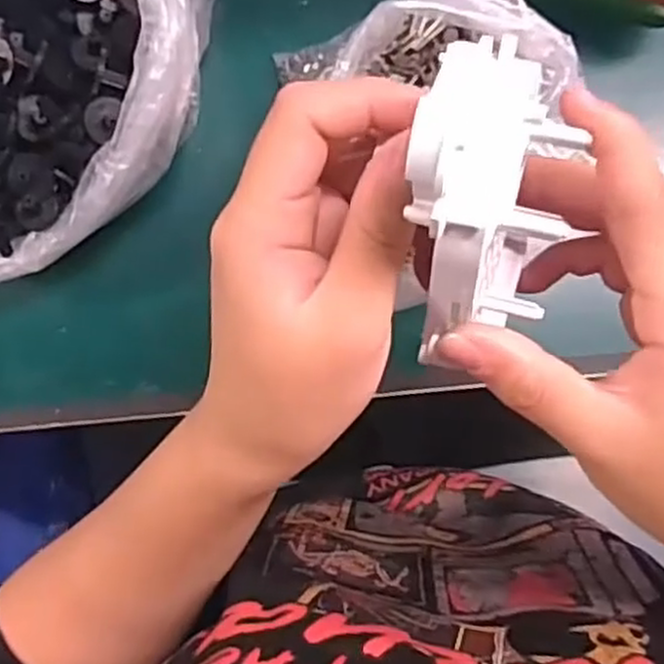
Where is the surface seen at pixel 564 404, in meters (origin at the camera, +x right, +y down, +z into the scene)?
(0.065, 0.020, 0.212)

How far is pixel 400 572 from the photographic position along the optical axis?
0.330m

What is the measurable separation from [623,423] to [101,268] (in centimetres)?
25.4

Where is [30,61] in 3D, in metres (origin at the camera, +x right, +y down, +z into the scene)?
(-0.126, -0.113, 0.317)

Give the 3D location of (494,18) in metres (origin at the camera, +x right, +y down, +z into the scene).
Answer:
(0.057, -0.110, 0.272)

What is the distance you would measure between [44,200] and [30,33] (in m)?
0.071

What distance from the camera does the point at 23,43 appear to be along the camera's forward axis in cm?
32.4

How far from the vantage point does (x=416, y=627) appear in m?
0.264

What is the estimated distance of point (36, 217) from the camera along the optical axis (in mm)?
330

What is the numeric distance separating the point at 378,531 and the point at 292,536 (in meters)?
0.057

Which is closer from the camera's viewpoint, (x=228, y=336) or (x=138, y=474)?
(x=228, y=336)

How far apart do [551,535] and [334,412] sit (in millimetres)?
185

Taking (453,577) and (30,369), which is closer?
(453,577)

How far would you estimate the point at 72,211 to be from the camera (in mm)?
330

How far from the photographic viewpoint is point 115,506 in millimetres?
282

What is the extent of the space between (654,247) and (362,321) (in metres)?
0.080

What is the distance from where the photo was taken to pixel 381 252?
0.203m

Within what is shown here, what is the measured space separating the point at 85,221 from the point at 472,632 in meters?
0.232

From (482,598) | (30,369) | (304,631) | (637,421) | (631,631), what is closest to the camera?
(637,421)

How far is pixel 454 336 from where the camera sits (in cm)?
21.2

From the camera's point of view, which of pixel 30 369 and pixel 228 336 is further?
pixel 30 369

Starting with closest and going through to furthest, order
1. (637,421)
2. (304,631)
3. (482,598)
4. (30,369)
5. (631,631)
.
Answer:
(637,421) < (304,631) < (631,631) < (482,598) < (30,369)

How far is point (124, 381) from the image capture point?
372 mm
